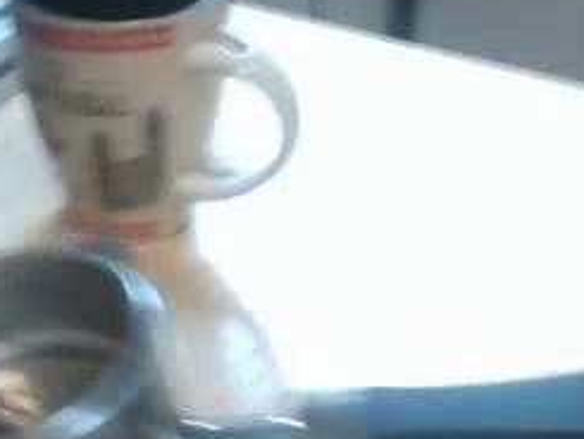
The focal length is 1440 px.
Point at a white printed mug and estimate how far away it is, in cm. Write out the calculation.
Position in the image: (125, 46)
Opposite edges: (34, 106), (249, 44)
Size in the image = √((249 − 34)² + (106 − 44)²) = 224 px
Physical size ≈ 7.9 cm
Distance = focal length × physical size ÷ size in the image = 1440 × 7.9 ÷ 224 = 50.8 cm
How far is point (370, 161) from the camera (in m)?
0.600
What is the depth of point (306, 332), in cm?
51.5
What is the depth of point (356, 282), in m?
0.537
